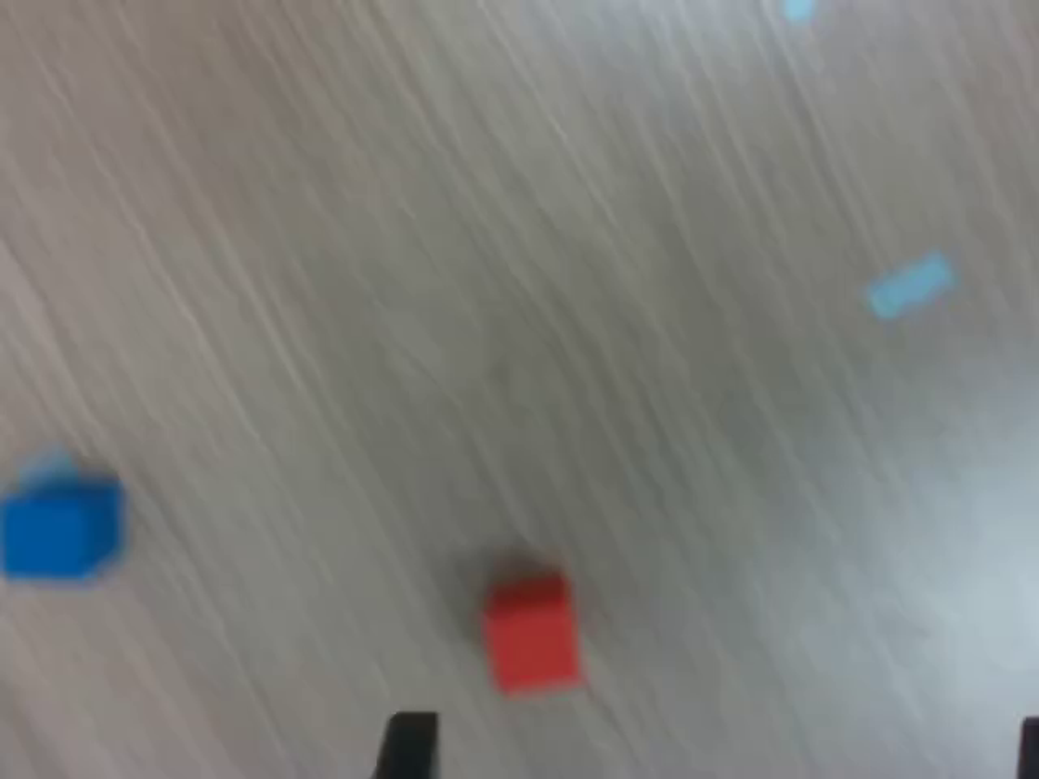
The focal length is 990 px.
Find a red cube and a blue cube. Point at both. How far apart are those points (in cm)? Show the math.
Red cube: pixel (531, 628), depth ≈ 28.8 cm
Blue cube: pixel (60, 525), depth ≈ 28.5 cm
Offset in the image plane ≈ 13.8 cm
Depth offset = 28.8 − 28.5 = 0.3 cm
Distance = √(offset in the image plane² + depth offset²) = √(13.8² + 0.3²) = 13.8 cm
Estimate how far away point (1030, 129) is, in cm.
27.9
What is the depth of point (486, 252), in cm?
29.1
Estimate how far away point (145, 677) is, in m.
0.321
